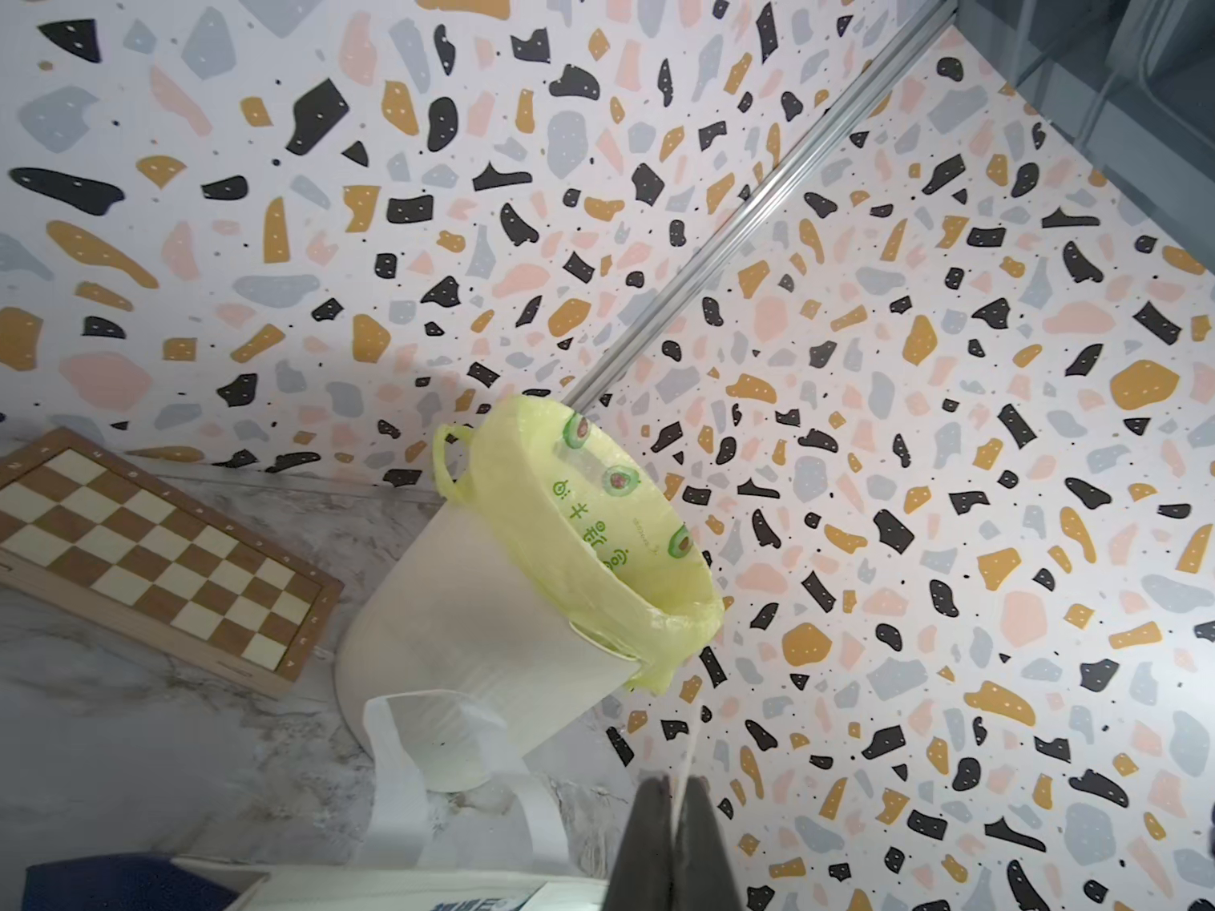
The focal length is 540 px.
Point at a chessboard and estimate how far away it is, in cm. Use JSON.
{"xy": [127, 542], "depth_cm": 41.4}
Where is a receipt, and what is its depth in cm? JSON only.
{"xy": [689, 750], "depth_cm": 74.0}
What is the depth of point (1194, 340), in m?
0.611
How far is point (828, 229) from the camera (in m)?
0.751
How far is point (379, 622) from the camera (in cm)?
48.8
